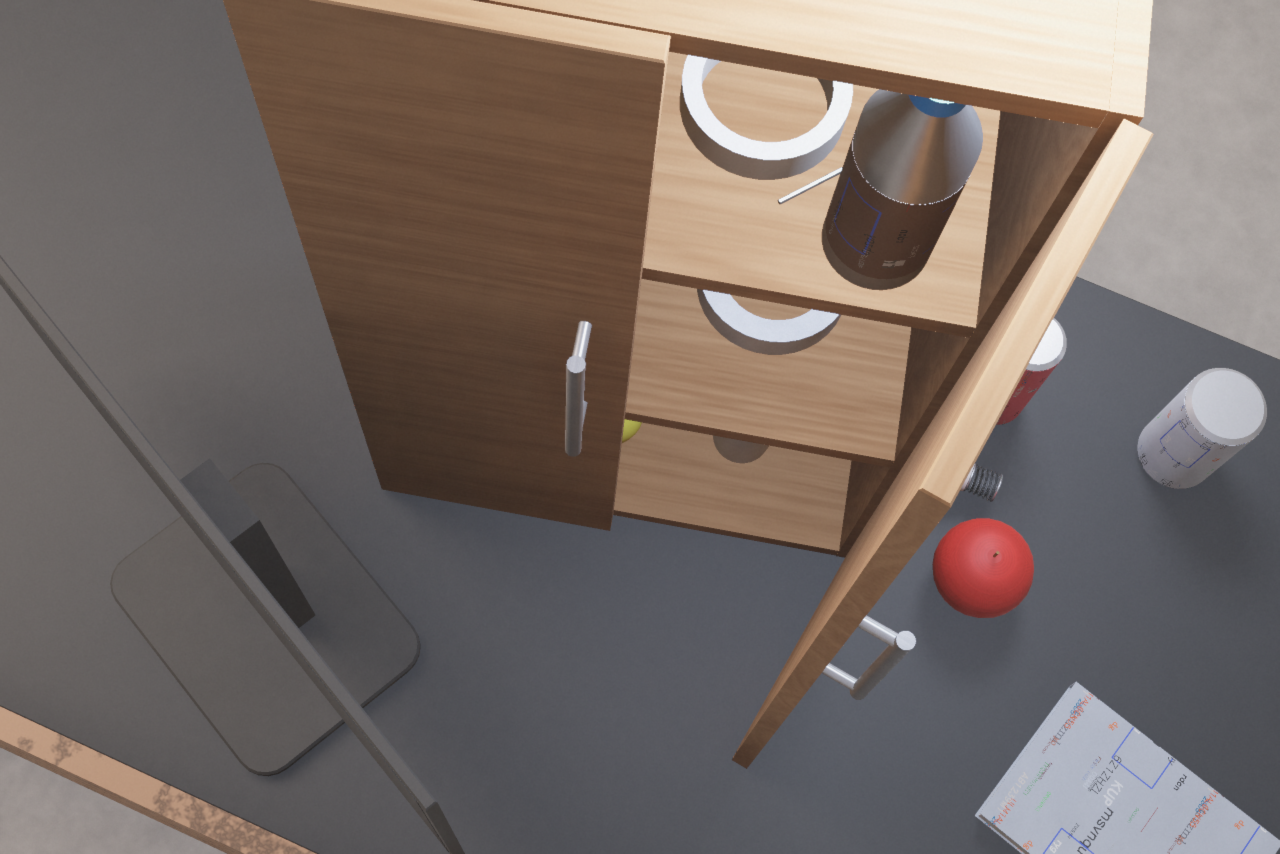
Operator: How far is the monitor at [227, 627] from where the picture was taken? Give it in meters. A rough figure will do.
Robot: 1.3m
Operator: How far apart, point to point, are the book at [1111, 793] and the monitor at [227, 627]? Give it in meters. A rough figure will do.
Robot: 0.7m
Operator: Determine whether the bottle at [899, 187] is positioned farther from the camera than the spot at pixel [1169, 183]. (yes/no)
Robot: no
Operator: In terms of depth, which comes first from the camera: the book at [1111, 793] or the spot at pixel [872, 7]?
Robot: the spot at pixel [872, 7]
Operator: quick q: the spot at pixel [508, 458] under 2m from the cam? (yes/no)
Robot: yes
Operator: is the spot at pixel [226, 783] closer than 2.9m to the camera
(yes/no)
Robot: yes
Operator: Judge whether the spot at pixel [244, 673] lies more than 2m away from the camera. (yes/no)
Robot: no
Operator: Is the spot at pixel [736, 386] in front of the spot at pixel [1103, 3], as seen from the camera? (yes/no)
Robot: no
